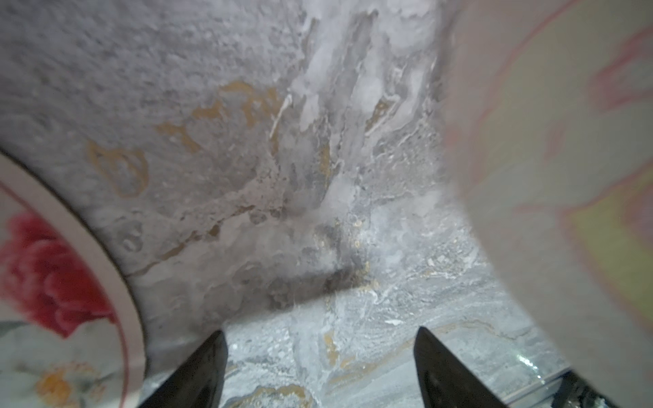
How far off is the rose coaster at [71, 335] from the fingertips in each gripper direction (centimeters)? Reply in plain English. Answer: Your fingertips get to the rose coaster at [71, 335] if you move the hand 8.2 centimetres left, 1.9 centimetres up and 1.4 centimetres back.
